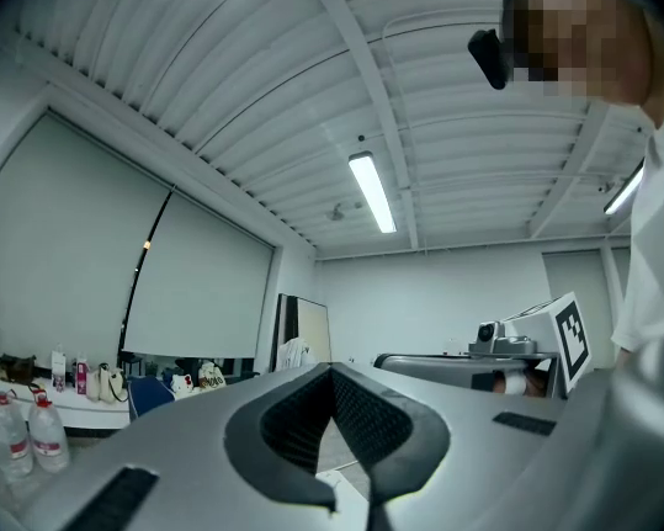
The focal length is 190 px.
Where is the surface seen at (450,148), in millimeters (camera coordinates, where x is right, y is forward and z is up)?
(1175, 1516, 1175)

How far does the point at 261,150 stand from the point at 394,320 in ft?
10.22

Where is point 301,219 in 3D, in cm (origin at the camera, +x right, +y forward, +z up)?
(-50.8, 302.2, 76.0)

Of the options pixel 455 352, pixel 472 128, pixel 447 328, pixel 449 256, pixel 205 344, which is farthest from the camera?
pixel 449 256

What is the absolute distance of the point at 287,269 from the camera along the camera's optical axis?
3.20 metres

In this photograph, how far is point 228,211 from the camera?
2.30m

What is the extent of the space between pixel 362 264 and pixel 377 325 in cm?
122.2

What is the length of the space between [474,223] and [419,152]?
5.768ft

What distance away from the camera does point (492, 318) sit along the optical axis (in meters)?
2.36

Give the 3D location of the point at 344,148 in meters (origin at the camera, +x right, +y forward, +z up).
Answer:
(0.126, 1.708, 1.180)

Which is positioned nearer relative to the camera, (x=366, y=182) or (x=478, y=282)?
(x=366, y=182)

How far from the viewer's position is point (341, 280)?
146.77 inches

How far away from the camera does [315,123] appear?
1.47 m

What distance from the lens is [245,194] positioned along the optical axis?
7.912ft

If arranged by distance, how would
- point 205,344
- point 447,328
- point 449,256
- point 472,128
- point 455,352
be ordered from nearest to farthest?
point 472,128, point 205,344, point 455,352, point 447,328, point 449,256

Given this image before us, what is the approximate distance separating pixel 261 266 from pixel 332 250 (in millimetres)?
1515

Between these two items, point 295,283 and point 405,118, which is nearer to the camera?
point 405,118

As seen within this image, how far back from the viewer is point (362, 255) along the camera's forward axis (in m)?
3.52

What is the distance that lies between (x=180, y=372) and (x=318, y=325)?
2.23 meters

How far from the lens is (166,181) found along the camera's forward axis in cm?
165.1

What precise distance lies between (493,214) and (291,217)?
317.4cm

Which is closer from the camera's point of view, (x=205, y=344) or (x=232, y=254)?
(x=205, y=344)

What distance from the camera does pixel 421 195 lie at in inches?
86.91
